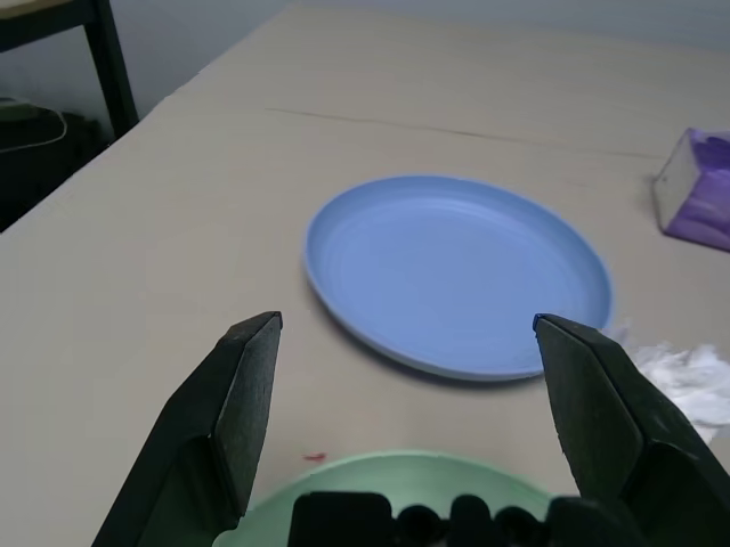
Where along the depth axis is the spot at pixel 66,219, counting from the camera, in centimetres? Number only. 31.8
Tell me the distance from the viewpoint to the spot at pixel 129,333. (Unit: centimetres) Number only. 24.4
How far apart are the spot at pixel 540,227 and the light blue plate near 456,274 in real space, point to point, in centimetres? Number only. 7.7
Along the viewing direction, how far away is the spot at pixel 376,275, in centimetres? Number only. 28.3
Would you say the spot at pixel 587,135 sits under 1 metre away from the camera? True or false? True
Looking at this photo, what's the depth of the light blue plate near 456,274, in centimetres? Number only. 29.3
